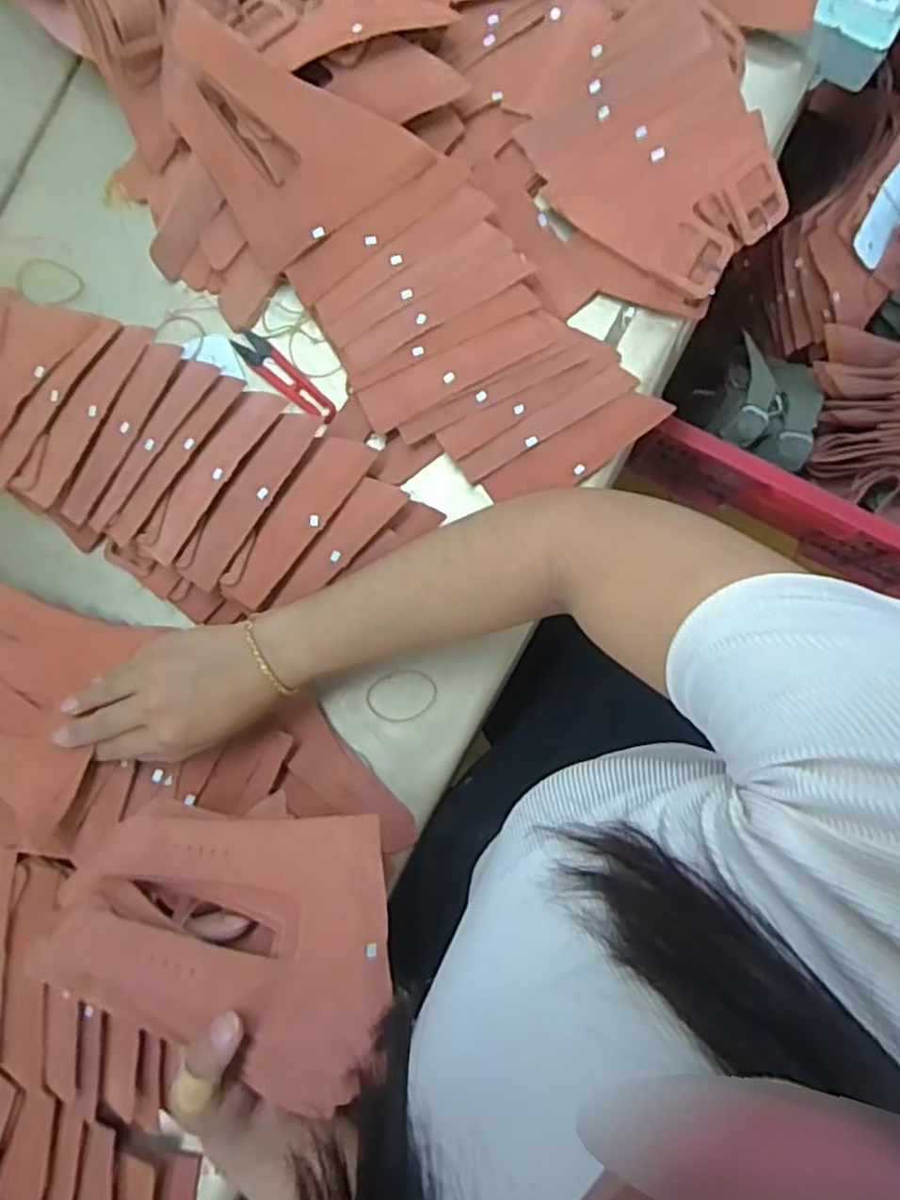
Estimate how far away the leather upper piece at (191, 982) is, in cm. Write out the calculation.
Edges: (28, 960), (387, 960)
Real size: about 18.5 cm
Size in the image = 387 - 28 = 359 px
Focal length: about 720 px
Depth = focal length * real size / size in the image = 720 * 18.5 / 359 = 37.1 cm
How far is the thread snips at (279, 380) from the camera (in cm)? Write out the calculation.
Edges: (239, 334), (331, 420)
Real size: about 9.8 cm
Size in the image = sqrt((331 - 239)^2 + (420 - 334)^2) = 126 px
Depth = focal length * real size / size in the image = 720 * 9.8 / 126 = 56.0 cm
